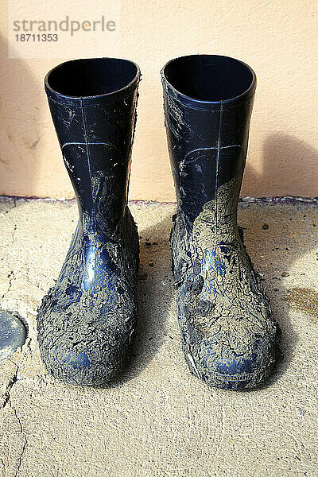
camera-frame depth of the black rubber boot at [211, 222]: 906 mm
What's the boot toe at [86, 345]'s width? 95 mm
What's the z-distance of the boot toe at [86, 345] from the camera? 855 mm
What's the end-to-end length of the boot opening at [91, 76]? 103 mm
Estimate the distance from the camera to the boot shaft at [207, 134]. 852 mm
